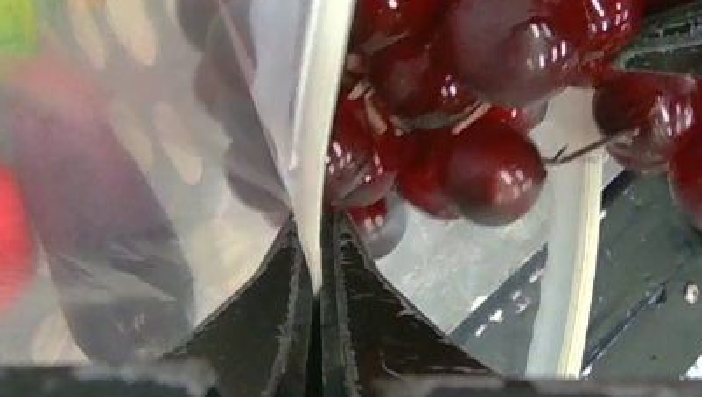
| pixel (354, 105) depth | 130 millimetres |
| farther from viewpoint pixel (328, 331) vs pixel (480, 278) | Pixel (480, 278) |
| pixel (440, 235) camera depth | 392 millimetres |
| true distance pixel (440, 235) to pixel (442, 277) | 21 millimetres |
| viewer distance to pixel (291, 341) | 87 millimetres |
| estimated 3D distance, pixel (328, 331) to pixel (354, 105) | 49 millimetres |
